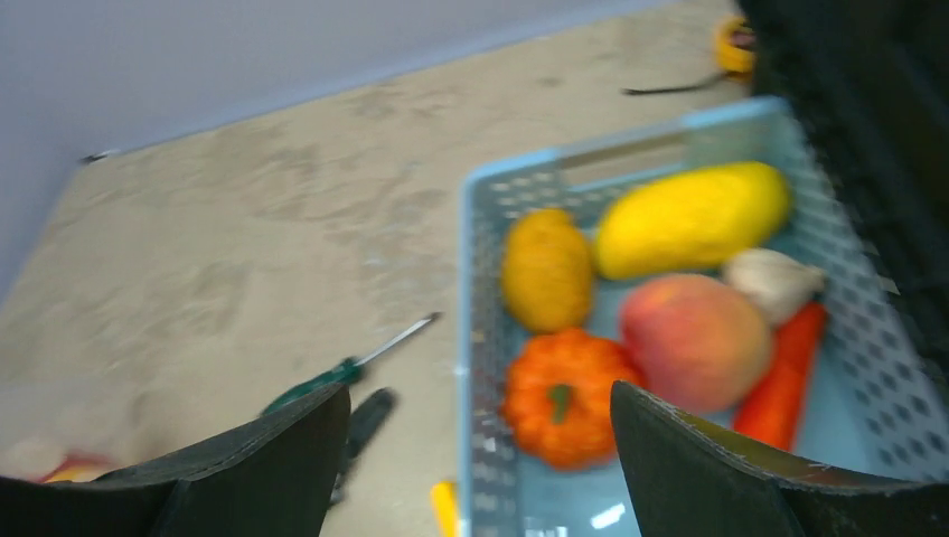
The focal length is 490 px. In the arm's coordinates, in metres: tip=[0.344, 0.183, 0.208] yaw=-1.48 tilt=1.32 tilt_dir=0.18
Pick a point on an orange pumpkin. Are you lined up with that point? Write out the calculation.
Orange pumpkin: at (567, 366)
Going straight down, the gripper lands at: (584, 487)
Error right in the image: about 0.007 m, after correcting for the viewing angle (in raw pixels, the point is left of the landing spot)
Error up in the image: about 0.056 m
Image right, in the arm's axes = (cos(yaw), sin(yaw)) = (cos(-1.48), sin(-1.48)) = (0.091, -0.996)
Image up, in the arm's axes = (-sin(yaw), cos(yaw)) = (0.996, 0.091)
Move = error right * image right + error up * image up = 0.007 * (0.091, -0.996) + 0.056 * (0.996, 0.091) = (0.056, -0.002) m
New position = tip + move = (0.344, 0.183) + (0.056, -0.002) = (0.400, 0.181) m
Distance to move = sqrt(0.056^2 + (-0.002)^2) = 0.056 m
Lined up (within 0.02 m)? 0.056 >= 0.02, so no
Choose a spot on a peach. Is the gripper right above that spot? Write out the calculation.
Peach: at (693, 329)
Going straight down, the gripper lands at: (584, 487)
Error right in the image: about 0.075 m
Error up in the image: about 0.055 m
Image right, in the arm's axes = (cos(yaw), sin(yaw)) = (cos(-1.48), sin(-1.48)) = (0.091, -0.996)
Image up, in the arm's axes = (-sin(yaw), cos(yaw)) = (0.996, 0.091)
Move = error right * image right + error up * image up = 0.075 * (0.091, -0.996) + 0.055 * (0.996, 0.091) = (0.062, -0.070) m
New position = tip + move = (0.344, 0.183) + (0.062, -0.070) = (0.406, 0.113) m
Distance to move = sqrt(0.062^2 + (-0.070)^2) = 0.094 m
Lined up (within 0.02 m)? 0.094 >= 0.02, so no
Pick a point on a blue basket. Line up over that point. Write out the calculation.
Blue basket: at (874, 430)
Going straight down, the gripper lands at: (584, 487)
Error right in the image: about 0.153 m
Error up in the image: about 0.013 m
Image right, in the arm's axes = (cos(yaw), sin(yaw)) = (cos(-1.48), sin(-1.48)) = (0.091, -0.996)
Image up, in the arm's axes = (-sin(yaw), cos(yaw)) = (0.996, 0.091)
Move = error right * image right + error up * image up = 0.153 * (0.091, -0.996) + 0.013 * (0.996, 0.091) = (0.027, -0.151) m
New position = tip + move = (0.344, 0.183) + (0.027, -0.151) = (0.371, 0.032) m
Distance to move = sqrt(0.027^2 + (-0.151)^2) = 0.153 m
Lined up before the move (within 0.02 m)? 0.153 >= 0.02, so no
